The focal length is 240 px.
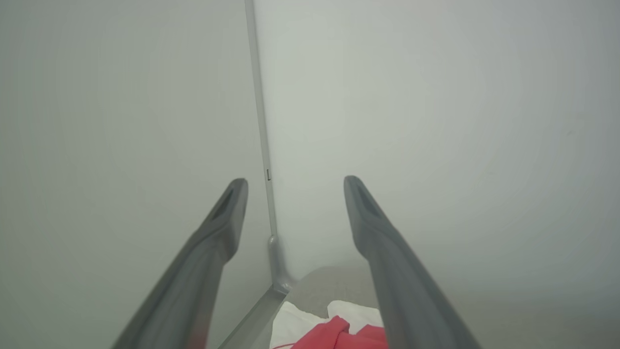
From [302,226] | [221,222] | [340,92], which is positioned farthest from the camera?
[302,226]

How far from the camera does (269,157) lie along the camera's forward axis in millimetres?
785

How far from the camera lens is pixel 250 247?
0.73 metres

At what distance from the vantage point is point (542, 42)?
40.3cm

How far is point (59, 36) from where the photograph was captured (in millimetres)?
305

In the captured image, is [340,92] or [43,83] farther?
[340,92]

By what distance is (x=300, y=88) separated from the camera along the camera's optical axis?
2.168 ft

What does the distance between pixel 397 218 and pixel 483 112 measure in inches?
12.43

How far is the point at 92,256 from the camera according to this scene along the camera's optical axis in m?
0.38

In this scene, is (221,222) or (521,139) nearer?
(221,222)

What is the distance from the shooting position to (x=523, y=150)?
1.531 feet

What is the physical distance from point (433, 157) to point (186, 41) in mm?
596

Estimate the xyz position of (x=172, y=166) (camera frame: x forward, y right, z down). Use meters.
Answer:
(0.489, -0.279, -0.017)

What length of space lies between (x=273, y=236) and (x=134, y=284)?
43.8cm

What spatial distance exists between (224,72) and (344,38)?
300 mm

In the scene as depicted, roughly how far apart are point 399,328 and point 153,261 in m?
0.54

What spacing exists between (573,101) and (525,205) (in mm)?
214

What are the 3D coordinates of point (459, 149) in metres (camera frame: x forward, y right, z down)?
(0.523, 0.325, -0.054)

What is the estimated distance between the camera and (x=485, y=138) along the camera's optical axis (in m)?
0.49

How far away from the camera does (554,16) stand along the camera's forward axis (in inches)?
15.10

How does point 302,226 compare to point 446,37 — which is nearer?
point 446,37

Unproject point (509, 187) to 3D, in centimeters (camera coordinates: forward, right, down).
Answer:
(49.7, 41.7, 2.7)

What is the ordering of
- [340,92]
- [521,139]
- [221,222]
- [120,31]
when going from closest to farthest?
[221,222] → [120,31] → [521,139] → [340,92]
